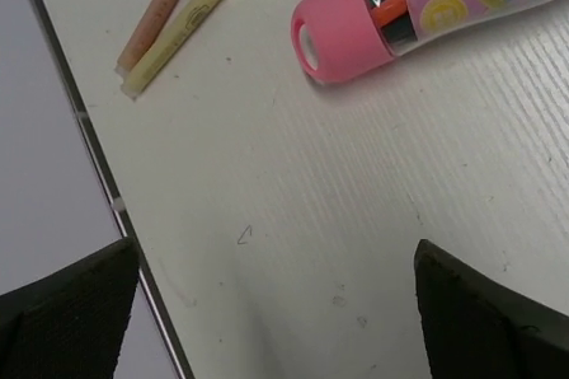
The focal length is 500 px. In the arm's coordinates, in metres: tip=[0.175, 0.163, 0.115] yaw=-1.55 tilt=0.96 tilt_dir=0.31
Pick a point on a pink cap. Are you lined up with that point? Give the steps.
Pink cap: pixel (337, 38)
Spot straight below the gripper: (361, 233)
Error right in the picture ≈ -0.001 m
Error up in the picture ≈ 0.085 m
Picture right, in the arm's axes = (cos(yaw), sin(yaw)) = (cos(-1.55), sin(-1.55)) = (0.021, -1.000)
Picture up, in the arm's axes = (-sin(yaw), cos(yaw)) = (1.000, 0.021)
Move = error right * picture right + error up * picture up = -0.001 * (0.021, -1.000) + 0.085 * (1.000, 0.021) = (0.085, 0.003) m
New position = tip + move = (0.175, 0.163) + (0.085, 0.003) = (0.260, 0.166) m
Distance to move = sqrt(0.085^2 + 0.003^2) = 0.085 m
Lined up (within 0.02 m)? 0.085 >= 0.02, so no
